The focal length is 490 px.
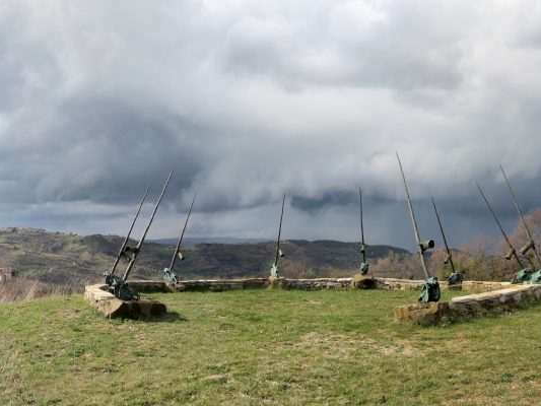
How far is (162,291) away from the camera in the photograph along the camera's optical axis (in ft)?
66.4

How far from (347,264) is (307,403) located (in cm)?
5555

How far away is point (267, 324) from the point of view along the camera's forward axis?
43.3 ft

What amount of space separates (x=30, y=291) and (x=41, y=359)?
1167 centimetres

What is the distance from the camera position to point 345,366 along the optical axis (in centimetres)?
895

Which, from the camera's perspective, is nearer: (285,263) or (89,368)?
(89,368)

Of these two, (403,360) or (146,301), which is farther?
(146,301)

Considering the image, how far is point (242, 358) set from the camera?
942 centimetres

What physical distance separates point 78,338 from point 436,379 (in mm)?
7647

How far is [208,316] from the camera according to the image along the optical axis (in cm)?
1421

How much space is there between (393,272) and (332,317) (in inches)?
1574

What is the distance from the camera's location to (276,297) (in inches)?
748

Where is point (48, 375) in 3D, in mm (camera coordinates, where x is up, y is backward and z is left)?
(-3153, -8545, 4065)

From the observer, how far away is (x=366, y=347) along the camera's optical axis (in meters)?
10.5

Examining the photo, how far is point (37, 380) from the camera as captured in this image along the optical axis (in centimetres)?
827

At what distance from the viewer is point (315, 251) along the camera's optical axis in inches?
3021

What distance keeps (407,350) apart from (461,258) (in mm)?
42081

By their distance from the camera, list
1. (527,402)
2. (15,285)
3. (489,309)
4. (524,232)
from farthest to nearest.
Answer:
(524,232)
(15,285)
(489,309)
(527,402)

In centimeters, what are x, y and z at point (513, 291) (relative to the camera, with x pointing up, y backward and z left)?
(-260, -1509, -700)

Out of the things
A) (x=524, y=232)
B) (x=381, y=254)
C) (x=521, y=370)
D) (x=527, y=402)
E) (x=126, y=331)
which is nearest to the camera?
(x=527, y=402)

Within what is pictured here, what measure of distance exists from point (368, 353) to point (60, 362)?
612 centimetres

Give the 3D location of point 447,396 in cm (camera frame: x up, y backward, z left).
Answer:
(-280, -738, -253)

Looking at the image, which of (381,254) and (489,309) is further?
(381,254)
